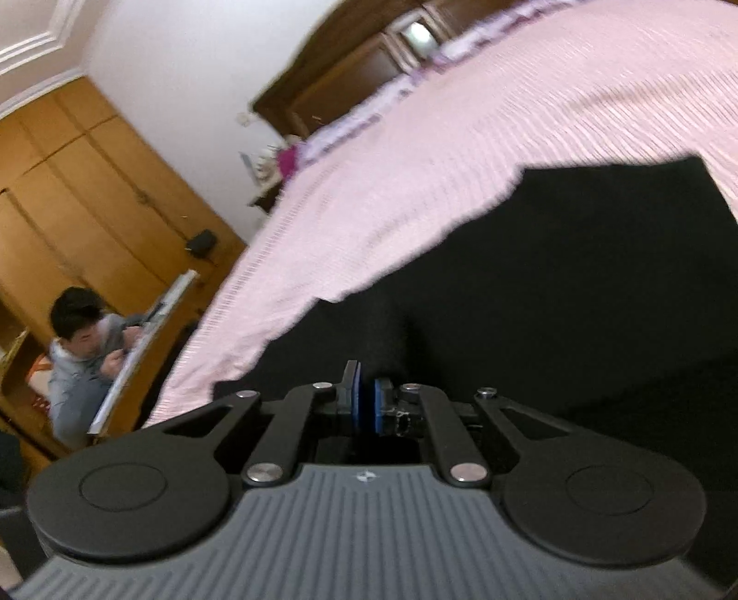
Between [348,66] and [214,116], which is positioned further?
[214,116]

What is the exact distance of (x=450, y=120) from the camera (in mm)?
577

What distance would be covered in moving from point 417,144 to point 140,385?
0.939 meters

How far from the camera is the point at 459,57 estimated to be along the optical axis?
1.112m

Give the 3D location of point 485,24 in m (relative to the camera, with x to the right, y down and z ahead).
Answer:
(0.524, -1.218, 1.145)

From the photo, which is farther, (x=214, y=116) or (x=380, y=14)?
(x=214, y=116)

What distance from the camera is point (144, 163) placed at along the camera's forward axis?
2.206 metres

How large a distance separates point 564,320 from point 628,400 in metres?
0.061

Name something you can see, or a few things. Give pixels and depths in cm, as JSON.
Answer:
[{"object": "person", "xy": [83, 360], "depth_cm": 93.3}, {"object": "garment", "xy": [577, 300], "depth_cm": 16.7}]

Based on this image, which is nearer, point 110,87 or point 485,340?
point 485,340

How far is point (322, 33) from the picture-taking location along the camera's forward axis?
62.19 inches

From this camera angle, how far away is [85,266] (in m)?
1.638

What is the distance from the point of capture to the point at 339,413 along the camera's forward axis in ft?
0.314

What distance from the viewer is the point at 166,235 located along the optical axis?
2.212 metres

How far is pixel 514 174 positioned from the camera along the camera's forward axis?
289mm

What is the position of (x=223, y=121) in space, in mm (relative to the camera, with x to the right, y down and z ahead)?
(-1049, -1238, 2106)

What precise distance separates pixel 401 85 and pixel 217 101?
4.692 ft

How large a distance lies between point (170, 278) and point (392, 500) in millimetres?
2524
